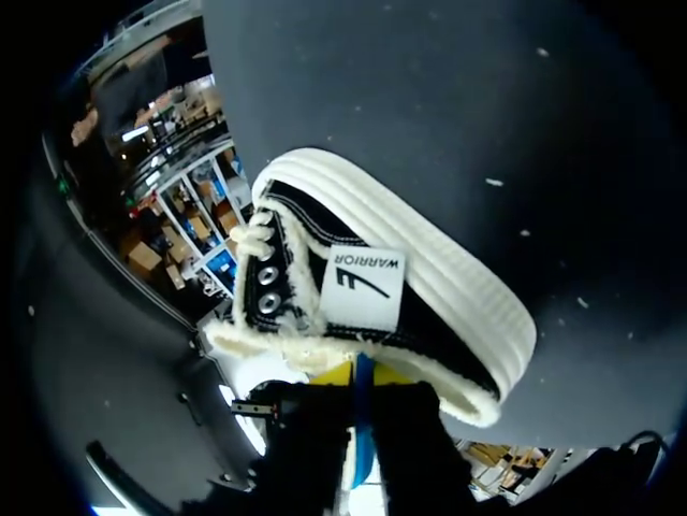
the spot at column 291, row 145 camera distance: 7 in
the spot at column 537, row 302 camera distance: 3 in
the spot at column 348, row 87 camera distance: 3 in
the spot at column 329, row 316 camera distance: 4 in
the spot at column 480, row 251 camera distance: 4 in
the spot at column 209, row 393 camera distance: 114 in
